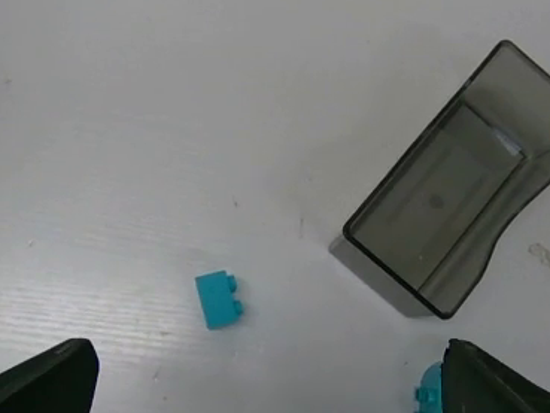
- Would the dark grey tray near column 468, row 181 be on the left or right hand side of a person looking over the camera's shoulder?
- right
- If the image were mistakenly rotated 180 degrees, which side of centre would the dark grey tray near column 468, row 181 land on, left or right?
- left
